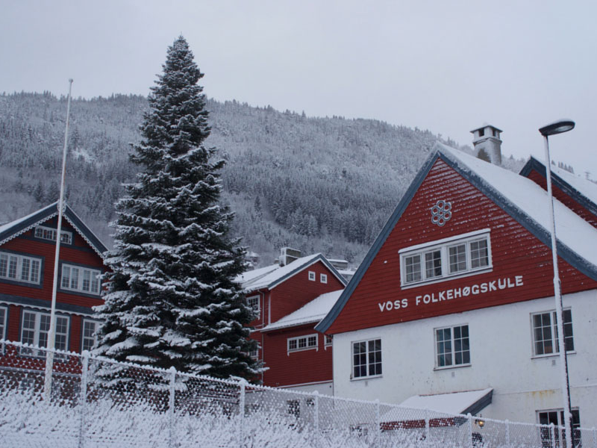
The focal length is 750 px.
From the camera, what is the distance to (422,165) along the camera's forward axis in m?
30.1

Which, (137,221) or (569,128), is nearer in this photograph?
(569,128)

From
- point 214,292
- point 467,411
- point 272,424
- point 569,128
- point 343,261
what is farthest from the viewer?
point 343,261

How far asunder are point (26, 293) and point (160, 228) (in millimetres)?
13555

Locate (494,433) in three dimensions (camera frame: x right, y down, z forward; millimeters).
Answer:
(6034, 6447, 23099)

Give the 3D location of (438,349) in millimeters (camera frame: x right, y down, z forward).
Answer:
(5206, 4651, 27918)

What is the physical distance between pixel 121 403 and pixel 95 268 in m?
33.5

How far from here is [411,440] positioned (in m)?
15.7

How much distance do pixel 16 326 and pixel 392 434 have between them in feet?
91.1

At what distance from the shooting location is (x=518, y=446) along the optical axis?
19851 millimetres

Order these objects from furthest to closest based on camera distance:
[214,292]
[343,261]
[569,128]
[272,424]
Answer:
1. [343,261]
2. [214,292]
3. [569,128]
4. [272,424]

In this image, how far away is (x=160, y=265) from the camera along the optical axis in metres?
29.5

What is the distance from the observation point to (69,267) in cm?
4218

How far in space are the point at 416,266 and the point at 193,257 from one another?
8.78 metres

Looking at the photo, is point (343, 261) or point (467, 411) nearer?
point (467, 411)

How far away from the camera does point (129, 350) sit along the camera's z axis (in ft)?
94.0

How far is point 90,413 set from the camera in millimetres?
10669

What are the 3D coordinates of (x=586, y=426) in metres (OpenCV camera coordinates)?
(8.89, 6.26, 23.16)

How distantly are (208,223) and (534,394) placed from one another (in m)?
14.2

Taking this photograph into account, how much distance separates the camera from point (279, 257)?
56543mm

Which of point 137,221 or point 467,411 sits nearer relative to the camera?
point 467,411

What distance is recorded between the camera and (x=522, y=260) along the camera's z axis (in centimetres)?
2581

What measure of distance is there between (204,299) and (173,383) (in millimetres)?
18716
